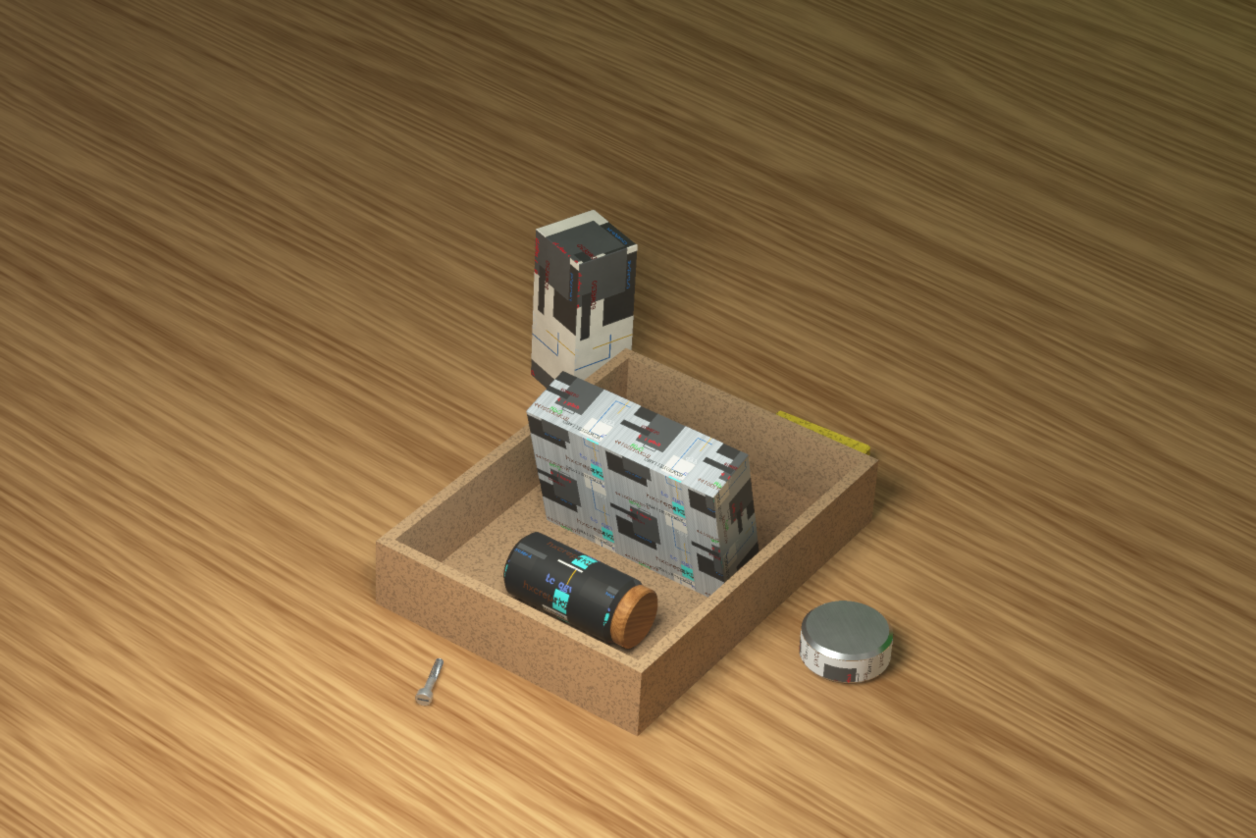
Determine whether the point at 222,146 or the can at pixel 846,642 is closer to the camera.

The can at pixel 846,642.

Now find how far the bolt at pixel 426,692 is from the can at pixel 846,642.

39 cm.

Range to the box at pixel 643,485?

293 cm.

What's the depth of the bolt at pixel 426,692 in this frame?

285 cm.

